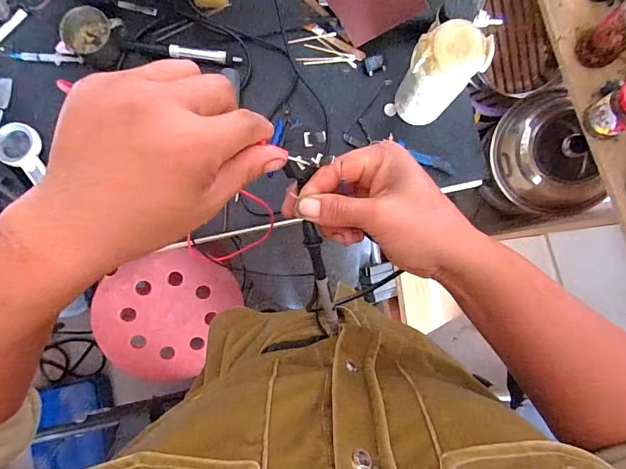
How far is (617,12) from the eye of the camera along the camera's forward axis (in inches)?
23.81

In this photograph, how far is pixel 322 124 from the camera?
641mm

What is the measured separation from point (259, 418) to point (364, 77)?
1.922 feet

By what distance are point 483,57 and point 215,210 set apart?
445mm

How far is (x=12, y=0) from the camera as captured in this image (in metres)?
0.65

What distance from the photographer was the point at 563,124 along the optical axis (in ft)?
3.50

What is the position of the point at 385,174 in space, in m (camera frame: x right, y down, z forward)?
(0.045, -0.038, 0.244)

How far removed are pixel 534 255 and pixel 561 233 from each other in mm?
88

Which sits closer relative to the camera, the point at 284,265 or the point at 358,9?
the point at 358,9

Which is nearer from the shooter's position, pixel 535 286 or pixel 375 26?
pixel 535 286

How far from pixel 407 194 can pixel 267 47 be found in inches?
20.67

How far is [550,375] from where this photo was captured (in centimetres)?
26.6

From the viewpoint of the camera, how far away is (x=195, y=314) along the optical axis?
2.789 feet

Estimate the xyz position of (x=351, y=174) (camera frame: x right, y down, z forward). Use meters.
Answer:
(0.025, -0.039, 0.254)

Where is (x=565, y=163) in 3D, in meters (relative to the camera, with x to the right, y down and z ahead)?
(0.692, -0.196, 1.080)

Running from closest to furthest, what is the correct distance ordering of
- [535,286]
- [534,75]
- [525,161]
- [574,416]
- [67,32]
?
1. [535,286]
2. [574,416]
3. [67,32]
4. [525,161]
5. [534,75]

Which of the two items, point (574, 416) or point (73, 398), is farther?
point (73, 398)

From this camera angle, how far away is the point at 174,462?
0.595 feet

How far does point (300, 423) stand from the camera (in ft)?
0.70

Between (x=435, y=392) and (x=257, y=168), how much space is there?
16.7cm

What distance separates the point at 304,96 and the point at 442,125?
0.782 ft

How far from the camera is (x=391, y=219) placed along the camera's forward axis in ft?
0.76

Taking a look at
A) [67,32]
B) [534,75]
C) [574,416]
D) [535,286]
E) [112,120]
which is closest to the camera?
[112,120]
